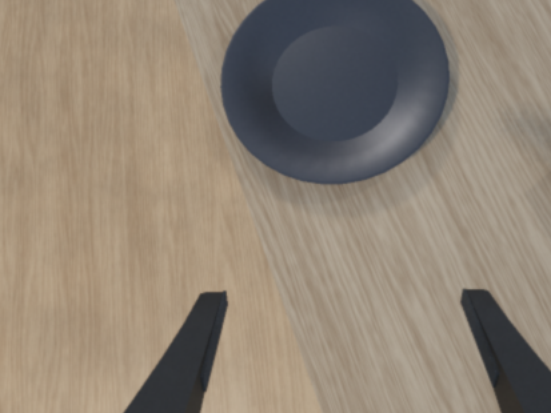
[INFO] range to the plate seen at (x=335, y=79): 41.8 cm
[INFO] the spot at (x=71, y=256) depth estimate: 43.2 cm
[INFO] estimated 3D distance, the spot at (x=222, y=247) to the plate seen at (x=335, y=79): 17.5 cm
[INFO] depth to the spot at (x=150, y=84): 45.5 cm
[INFO] depth to the spot at (x=222, y=247): 40.9 cm
[INFO] the spot at (x=78, y=232) z-depth: 43.6 cm
